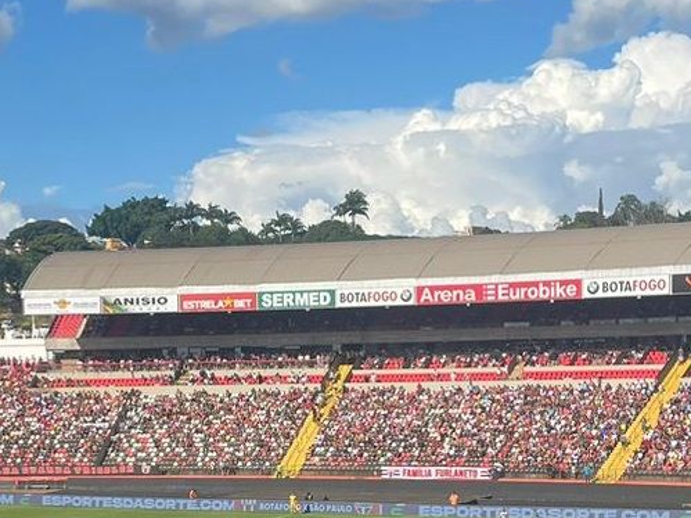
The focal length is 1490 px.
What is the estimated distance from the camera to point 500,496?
7985 cm

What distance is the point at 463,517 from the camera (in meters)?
73.2

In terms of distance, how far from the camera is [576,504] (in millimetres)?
74883

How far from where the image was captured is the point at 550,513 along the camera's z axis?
72450 mm
